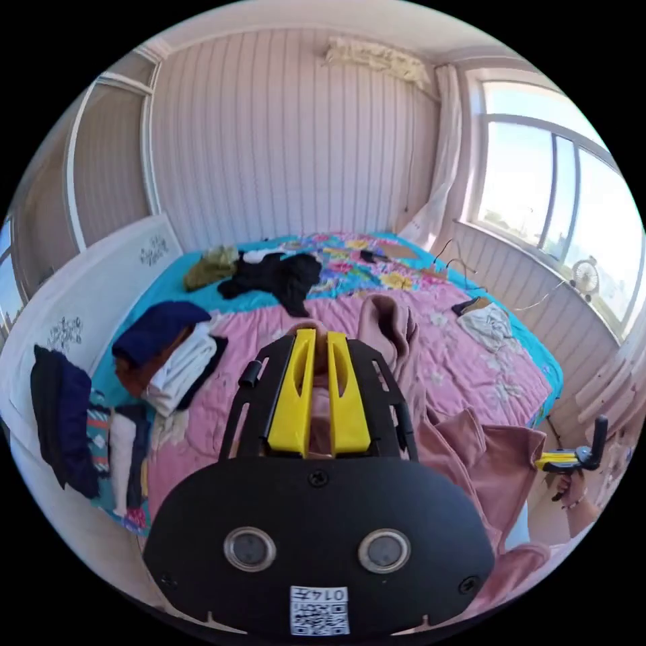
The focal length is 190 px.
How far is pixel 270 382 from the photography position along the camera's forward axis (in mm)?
82

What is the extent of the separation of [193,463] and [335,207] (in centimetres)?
205.1

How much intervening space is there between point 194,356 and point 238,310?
1.126 ft

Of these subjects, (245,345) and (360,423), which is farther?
(245,345)

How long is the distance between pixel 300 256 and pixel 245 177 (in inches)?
39.84

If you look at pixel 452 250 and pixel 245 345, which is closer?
pixel 245 345

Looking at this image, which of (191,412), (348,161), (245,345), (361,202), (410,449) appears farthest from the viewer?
(361,202)

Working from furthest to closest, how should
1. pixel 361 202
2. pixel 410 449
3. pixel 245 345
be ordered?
1. pixel 361 202
2. pixel 245 345
3. pixel 410 449

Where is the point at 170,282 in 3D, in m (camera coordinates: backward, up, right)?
(-1.015, 0.332, -1.059)

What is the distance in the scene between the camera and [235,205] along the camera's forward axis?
1.368 m

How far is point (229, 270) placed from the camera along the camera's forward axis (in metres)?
1.063

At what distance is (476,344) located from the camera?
2.255ft

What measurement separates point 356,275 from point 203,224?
1487mm

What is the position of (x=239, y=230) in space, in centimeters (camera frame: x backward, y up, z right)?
(-152.8, 93.9, -80.8)

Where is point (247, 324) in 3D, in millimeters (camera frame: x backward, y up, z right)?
(-744, 25, -319)

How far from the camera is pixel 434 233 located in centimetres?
174.8

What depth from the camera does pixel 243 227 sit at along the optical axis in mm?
1528

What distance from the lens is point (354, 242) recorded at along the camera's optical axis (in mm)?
1552

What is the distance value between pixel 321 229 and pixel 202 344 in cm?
163.5

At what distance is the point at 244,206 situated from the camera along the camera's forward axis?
55.24 inches

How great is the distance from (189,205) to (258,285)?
125.7cm

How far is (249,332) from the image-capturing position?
0.709 meters

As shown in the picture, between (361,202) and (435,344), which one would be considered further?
(361,202)
